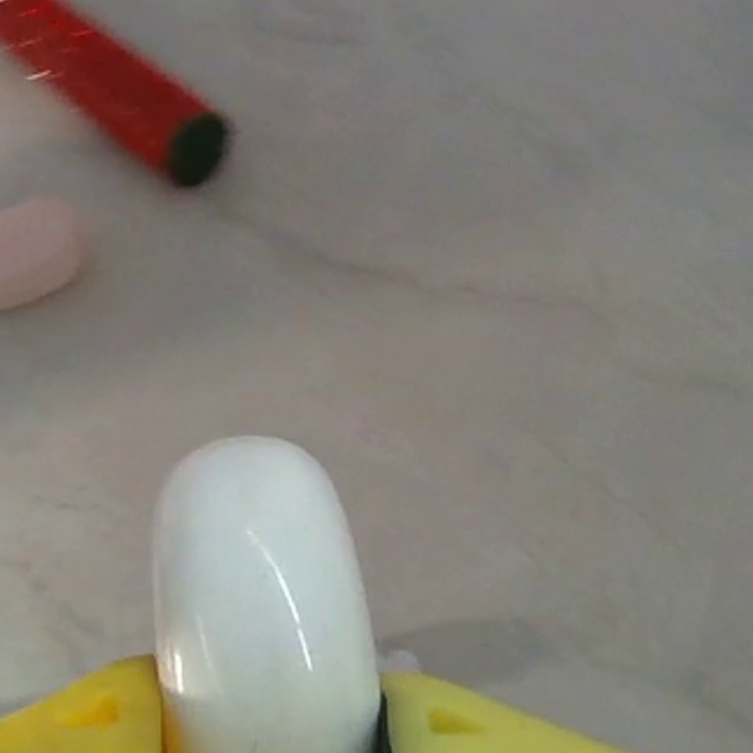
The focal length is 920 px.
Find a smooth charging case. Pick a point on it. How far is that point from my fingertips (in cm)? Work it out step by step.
Where the fingertips would meet: at (278, 721), depth ≈ 9.3 cm
Smooth charging case: at (257, 677), depth ≈ 7.7 cm
Forward = object depth - fingertip depth = 7.7 - 9.3 = -1.6 cm
Right of the fingertips ≈ -0.2 cm
Down from the fingertips ≈ -1.0 cm
Total distance = √(forward² + right² + down²) = √((-1.6)² + (-0.2)² + (-1.0)²) = 1.9 cm
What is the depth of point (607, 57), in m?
0.433
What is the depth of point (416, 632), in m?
0.305
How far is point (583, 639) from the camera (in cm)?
29.5
